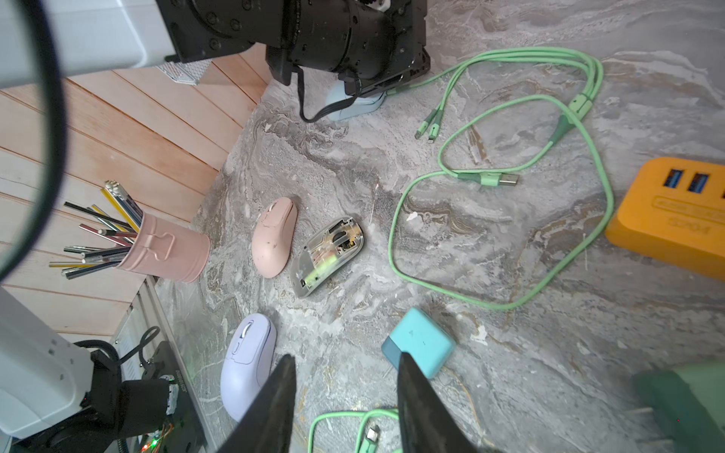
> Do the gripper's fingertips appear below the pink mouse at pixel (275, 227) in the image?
Yes.
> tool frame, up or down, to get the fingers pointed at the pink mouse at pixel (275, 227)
Down.
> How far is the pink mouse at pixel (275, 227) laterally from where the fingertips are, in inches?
Left 3.9 in.
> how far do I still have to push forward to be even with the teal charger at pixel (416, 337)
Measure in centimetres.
Approx. 8.0 cm.
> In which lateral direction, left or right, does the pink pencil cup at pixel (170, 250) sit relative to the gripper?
Left.
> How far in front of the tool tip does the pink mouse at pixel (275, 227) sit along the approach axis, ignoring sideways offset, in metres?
Approx. 0.241 m.
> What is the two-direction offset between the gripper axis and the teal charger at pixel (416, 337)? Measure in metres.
Right 0.053 m, down 0.078 m.
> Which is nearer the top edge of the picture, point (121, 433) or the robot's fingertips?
The robot's fingertips.
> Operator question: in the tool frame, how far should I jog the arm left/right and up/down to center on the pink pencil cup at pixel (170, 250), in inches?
Left 11.8 in, down 5.5 in.
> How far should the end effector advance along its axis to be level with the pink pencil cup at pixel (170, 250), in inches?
Approx. 11.6 in.
